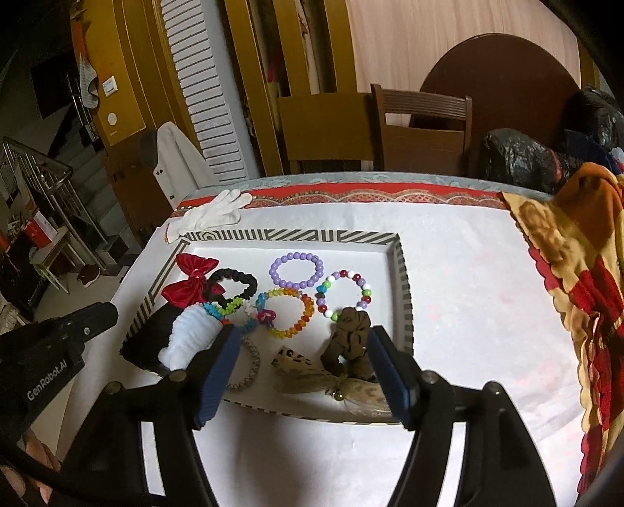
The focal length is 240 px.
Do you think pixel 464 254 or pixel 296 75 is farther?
pixel 296 75

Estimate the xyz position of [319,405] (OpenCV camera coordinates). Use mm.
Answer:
(17, 132, 201)

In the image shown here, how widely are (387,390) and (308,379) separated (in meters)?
0.127

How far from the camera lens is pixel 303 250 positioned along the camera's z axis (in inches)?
13.42

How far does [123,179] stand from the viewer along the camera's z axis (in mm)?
804

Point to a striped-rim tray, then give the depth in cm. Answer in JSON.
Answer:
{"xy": [289, 236], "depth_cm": 32.9}

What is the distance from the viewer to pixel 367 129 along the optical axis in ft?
2.417

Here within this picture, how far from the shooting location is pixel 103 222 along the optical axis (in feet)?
5.546

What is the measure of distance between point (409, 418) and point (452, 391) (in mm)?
18

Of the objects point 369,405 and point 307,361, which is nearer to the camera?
point 369,405

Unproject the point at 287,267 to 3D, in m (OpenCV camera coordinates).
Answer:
(-0.019, 0.001, 0.325)

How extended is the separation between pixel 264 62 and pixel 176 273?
91.2 cm

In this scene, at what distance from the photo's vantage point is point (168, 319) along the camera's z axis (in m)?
0.248

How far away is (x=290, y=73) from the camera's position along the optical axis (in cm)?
66.0

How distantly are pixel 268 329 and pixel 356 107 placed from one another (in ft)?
2.619

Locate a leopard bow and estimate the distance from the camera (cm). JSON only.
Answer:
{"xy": [351, 388], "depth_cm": 18.3}

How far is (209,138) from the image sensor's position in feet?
2.924

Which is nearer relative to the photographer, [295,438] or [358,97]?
[295,438]

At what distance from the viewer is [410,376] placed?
7.3cm
